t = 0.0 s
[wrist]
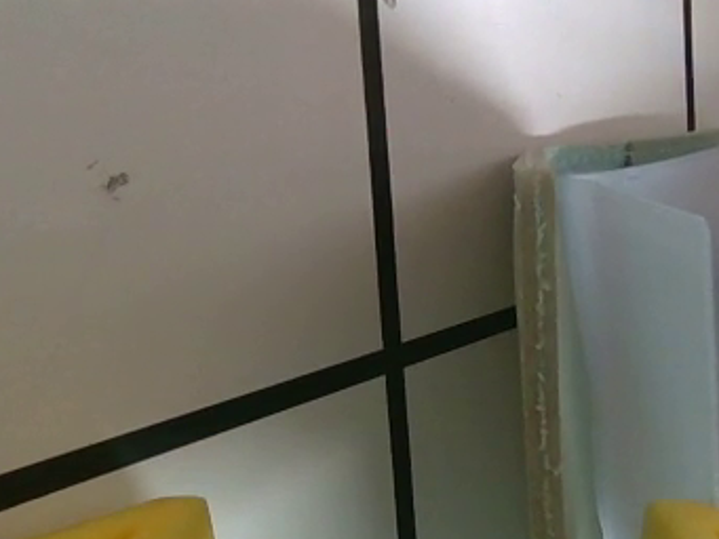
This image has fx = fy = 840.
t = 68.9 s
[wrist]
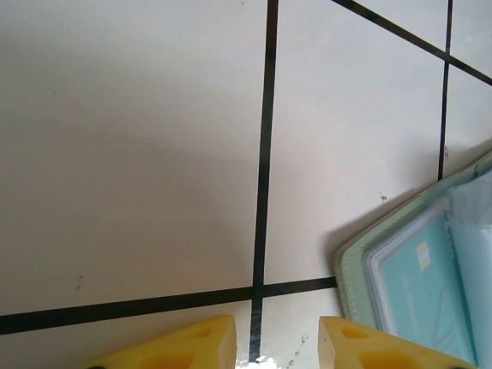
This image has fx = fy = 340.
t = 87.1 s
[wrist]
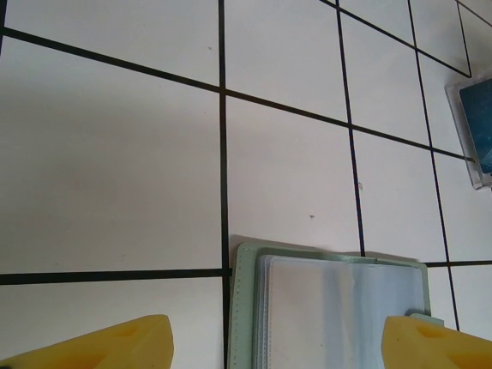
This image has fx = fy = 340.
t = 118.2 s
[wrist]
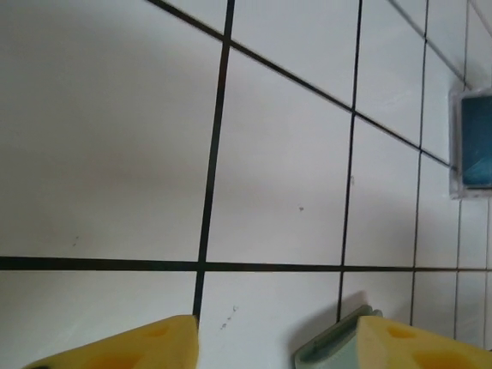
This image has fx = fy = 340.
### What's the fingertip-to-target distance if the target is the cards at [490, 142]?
Something like 32.0 cm.

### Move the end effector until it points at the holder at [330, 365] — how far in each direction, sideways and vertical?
Needs 2.8 cm to the right and 7.9 cm down to point at the holder at [330, 365].

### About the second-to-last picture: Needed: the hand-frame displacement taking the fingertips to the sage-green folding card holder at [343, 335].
Approximately 3.9 cm to the right, 8.0 cm down and 7.4 cm forward.

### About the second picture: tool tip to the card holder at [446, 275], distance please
About 9.5 cm from the card holder at [446, 275].

